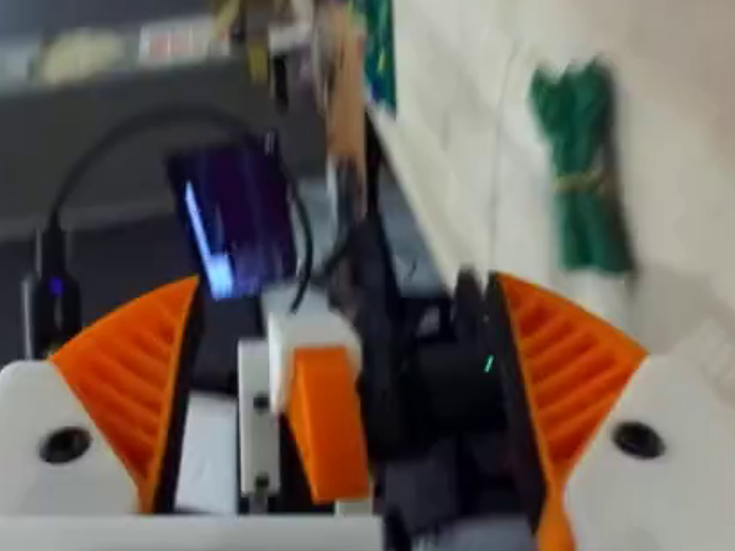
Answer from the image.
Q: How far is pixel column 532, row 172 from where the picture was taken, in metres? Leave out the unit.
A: 0.41
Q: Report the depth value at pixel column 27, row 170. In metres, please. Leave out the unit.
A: 3.39
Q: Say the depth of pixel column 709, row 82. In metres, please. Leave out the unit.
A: 0.25
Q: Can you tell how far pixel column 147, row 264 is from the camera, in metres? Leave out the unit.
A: 3.20
